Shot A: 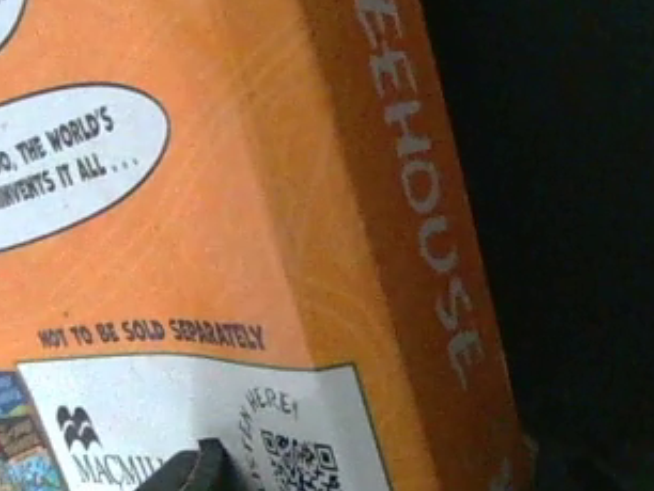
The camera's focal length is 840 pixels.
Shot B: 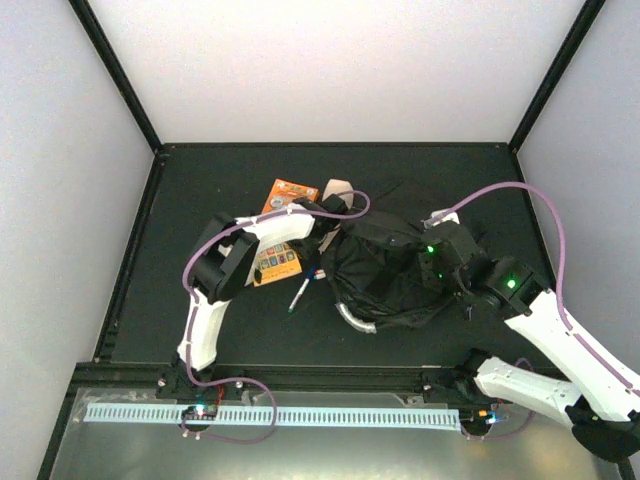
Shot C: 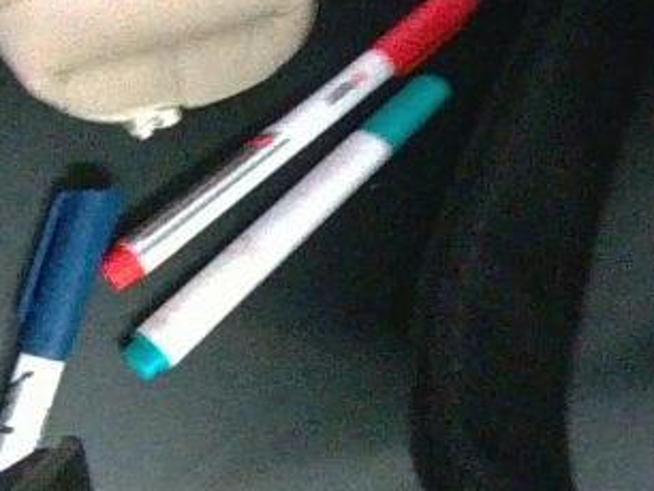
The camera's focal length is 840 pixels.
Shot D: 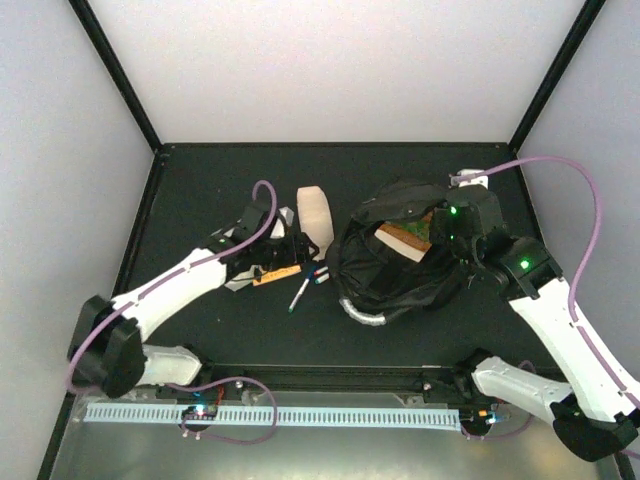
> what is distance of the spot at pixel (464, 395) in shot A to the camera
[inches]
3.0
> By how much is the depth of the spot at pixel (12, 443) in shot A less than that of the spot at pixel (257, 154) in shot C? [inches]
4.4
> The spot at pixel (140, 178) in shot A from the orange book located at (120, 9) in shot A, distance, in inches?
0.6
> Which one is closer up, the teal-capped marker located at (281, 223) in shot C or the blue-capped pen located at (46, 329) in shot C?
blue-capped pen
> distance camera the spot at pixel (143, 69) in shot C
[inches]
7.1
